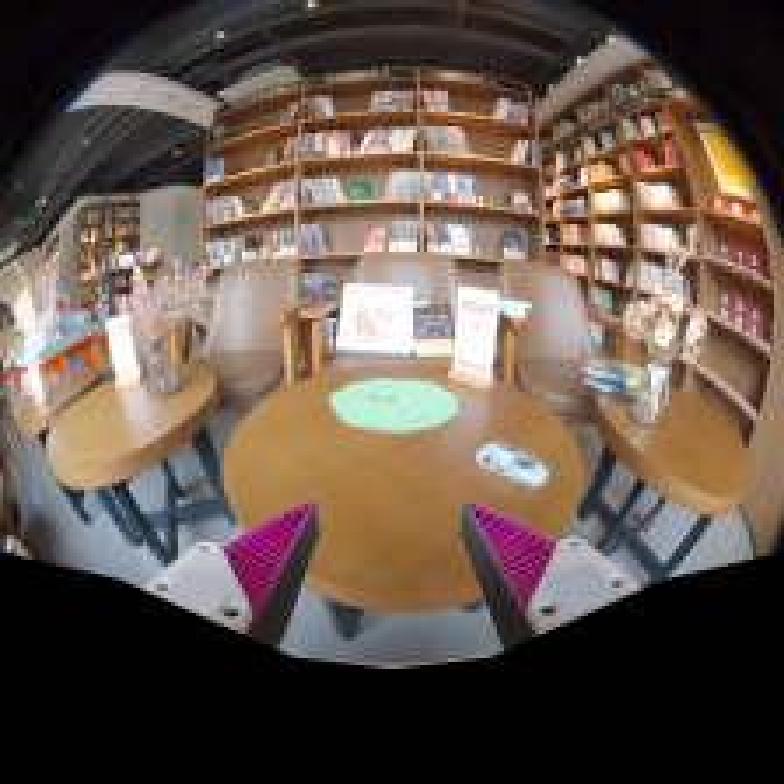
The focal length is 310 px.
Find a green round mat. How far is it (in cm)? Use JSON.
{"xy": [393, 407], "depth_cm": 59.1}
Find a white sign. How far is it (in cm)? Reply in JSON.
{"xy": [376, 323], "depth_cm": 122.1}
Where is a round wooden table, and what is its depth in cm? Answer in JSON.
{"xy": [351, 491], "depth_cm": 38.2}
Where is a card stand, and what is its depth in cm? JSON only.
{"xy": [477, 337], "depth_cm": 65.9}
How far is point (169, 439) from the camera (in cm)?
46.9
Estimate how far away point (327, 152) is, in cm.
162.5
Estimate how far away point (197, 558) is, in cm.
8.1
